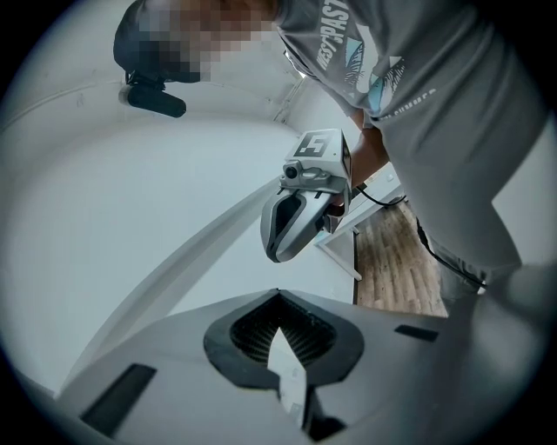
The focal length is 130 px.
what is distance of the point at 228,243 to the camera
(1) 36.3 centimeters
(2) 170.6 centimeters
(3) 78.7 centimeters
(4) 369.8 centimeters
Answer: (3) 78.7 centimeters
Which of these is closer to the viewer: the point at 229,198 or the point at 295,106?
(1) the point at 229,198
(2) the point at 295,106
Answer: (1) the point at 229,198
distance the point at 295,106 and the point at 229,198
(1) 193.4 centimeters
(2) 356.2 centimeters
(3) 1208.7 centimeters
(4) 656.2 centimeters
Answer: (2) 356.2 centimeters
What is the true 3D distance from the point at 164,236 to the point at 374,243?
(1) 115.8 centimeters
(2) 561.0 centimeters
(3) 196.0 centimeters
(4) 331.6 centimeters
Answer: (3) 196.0 centimeters
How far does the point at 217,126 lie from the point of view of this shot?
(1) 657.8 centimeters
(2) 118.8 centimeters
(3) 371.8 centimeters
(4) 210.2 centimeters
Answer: (2) 118.8 centimeters
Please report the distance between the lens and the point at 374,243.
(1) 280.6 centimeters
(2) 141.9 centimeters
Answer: (2) 141.9 centimeters
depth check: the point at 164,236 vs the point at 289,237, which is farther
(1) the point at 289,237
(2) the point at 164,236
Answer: (2) the point at 164,236
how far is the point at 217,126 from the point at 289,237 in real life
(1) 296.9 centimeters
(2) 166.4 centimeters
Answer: (2) 166.4 centimeters
